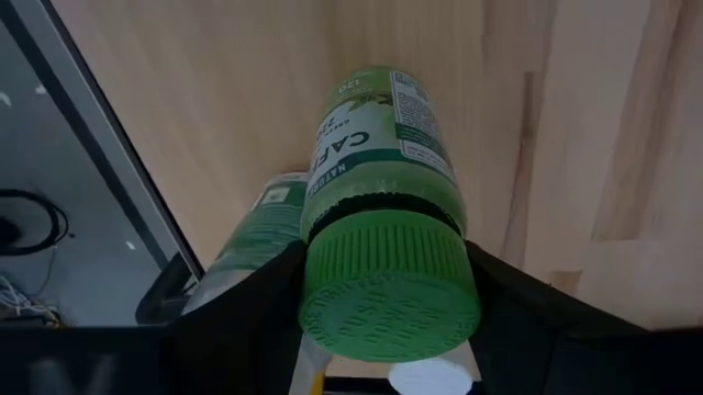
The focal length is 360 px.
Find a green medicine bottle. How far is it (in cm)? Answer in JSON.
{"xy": [391, 307], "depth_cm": 8.0}
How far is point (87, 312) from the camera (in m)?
1.99
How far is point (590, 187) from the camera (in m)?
0.23
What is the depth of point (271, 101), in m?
0.18
